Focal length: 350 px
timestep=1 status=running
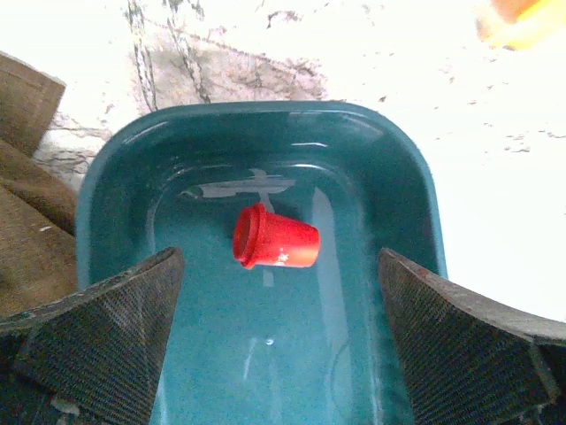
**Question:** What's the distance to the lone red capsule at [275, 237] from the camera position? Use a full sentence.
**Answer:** The scene depth at the lone red capsule at [275, 237] is 184 millimetres.

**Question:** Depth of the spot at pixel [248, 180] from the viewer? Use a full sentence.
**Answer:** The estimated depth of the spot at pixel [248, 180] from the camera is 213 millimetres.

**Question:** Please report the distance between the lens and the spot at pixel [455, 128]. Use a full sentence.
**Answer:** Relative to the camera, the spot at pixel [455, 128] sits at a depth of 247 millimetres.

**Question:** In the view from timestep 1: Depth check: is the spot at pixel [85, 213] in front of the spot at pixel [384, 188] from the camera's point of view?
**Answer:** Yes.

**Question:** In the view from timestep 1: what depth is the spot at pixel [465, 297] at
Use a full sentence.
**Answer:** The spot at pixel [465, 297] is at a depth of 90 millimetres.

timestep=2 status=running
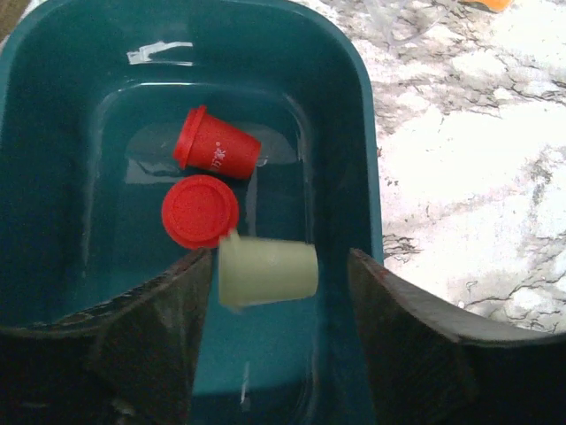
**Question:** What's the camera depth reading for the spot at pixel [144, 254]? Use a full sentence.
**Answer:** The spot at pixel [144, 254] appears at a camera distance of 198 millimetres.

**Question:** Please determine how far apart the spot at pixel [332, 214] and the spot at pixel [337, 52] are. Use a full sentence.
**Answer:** The Euclidean distance from the spot at pixel [332, 214] to the spot at pixel [337, 52] measures 84 millimetres.

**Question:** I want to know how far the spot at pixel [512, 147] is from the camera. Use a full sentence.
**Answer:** The spot at pixel [512, 147] sits 247 millimetres from the camera.

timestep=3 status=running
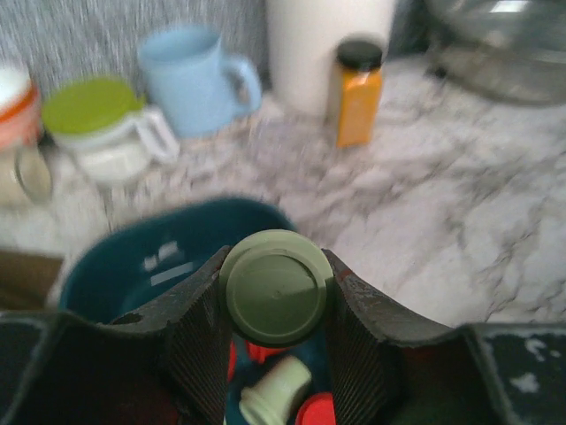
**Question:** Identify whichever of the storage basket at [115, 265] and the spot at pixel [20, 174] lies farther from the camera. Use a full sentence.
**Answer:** Out of the storage basket at [115, 265] and the spot at pixel [20, 174], the one further from the camera is the spot at pixel [20, 174].

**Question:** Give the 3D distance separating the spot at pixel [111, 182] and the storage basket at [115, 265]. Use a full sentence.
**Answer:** The distance of the spot at pixel [111, 182] from the storage basket at [115, 265] is about 133 millimetres.

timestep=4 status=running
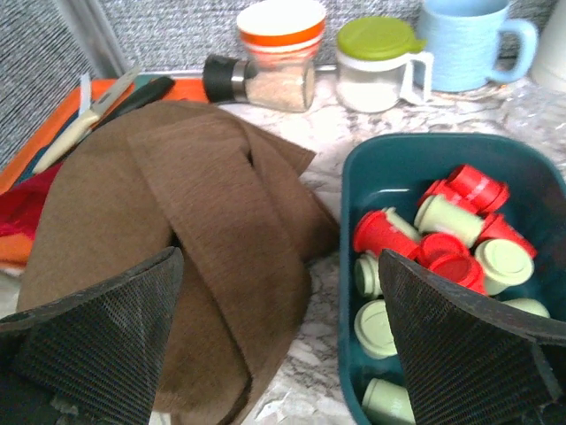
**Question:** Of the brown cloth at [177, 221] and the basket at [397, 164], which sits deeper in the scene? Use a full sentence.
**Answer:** Between the brown cloth at [177, 221] and the basket at [397, 164], the greater distance from the camera belongs to the basket.

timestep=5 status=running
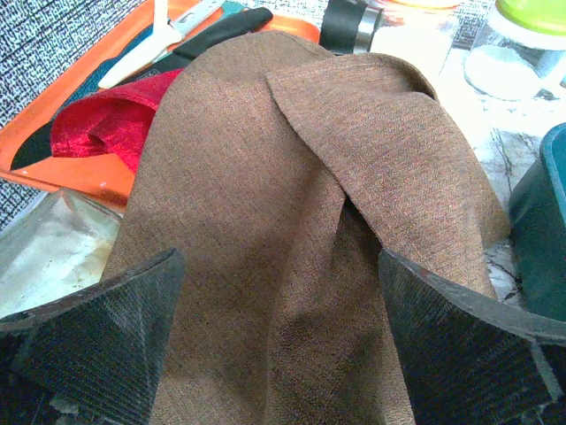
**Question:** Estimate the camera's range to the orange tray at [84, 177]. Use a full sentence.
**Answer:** The orange tray at [84, 177] sits 265 millimetres from the camera.

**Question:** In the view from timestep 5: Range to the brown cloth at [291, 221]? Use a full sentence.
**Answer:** From where the picture was taken, the brown cloth at [291, 221] is about 197 millimetres away.

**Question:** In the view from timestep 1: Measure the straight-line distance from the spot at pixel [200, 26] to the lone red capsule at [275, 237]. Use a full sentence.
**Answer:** A straight line from the spot at pixel [200, 26] to the lone red capsule at [275, 237] would be 149 millimetres long.

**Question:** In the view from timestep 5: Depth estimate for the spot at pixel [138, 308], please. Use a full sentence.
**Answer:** The distance from the camera to the spot at pixel [138, 308] is 107 millimetres.

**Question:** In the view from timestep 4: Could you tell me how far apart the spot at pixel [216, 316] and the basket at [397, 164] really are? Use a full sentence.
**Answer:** A string stretched from the spot at pixel [216, 316] to the basket at [397, 164] would measure 209 millimetres.

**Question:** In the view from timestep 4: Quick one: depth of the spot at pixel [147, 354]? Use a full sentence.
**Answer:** The range from the camera to the spot at pixel [147, 354] is 114 millimetres.

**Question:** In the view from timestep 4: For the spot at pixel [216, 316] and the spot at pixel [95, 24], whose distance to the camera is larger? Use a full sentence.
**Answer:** Measured from the camera, the farther of the spot at pixel [216, 316] and the spot at pixel [95, 24] is the spot at pixel [95, 24].

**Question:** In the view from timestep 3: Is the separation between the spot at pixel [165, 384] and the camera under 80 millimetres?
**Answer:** Yes.

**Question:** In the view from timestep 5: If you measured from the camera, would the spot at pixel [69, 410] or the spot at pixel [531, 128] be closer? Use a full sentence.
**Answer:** Of the spot at pixel [69, 410] and the spot at pixel [531, 128], the shallower in depth is the spot at pixel [69, 410].

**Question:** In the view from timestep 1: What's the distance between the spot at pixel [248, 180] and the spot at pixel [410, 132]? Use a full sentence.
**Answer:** Measured in 3D, the distance from the spot at pixel [248, 180] to the spot at pixel [410, 132] is 120 millimetres.

